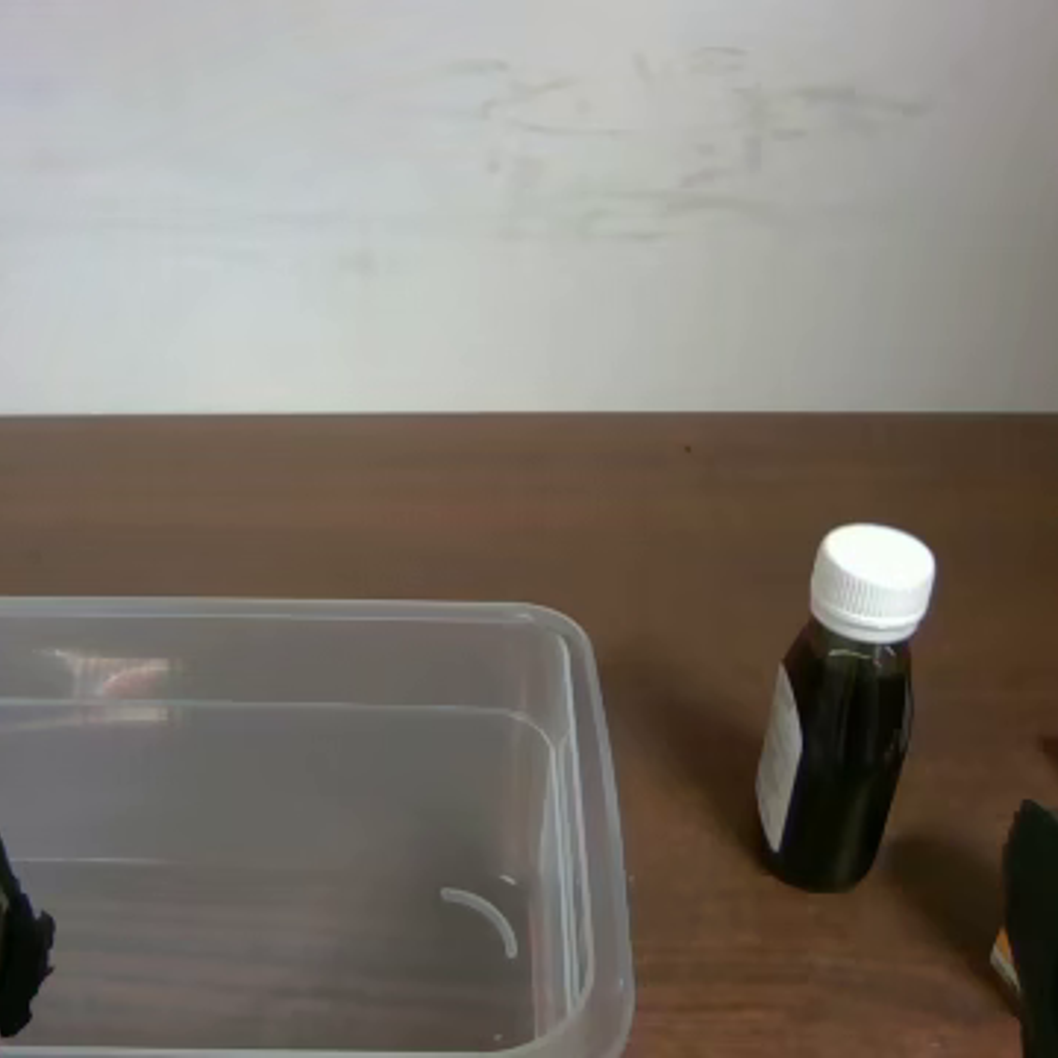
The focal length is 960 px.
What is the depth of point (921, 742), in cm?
36.0
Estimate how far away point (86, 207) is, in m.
0.581
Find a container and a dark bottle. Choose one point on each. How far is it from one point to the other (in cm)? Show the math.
Container: at (292, 783), depth ≈ 29.3 cm
Dark bottle: at (841, 700), depth ≈ 26.8 cm
Gap across the image ≈ 16.2 cm
Depth gap = 29.3 − 26.8 = 2.5 cm
Straight-line distance = √(gap across the image² + depth gap²) = √(16.2² + 2.5²) = 16.4 cm
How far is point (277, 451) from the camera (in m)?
0.594
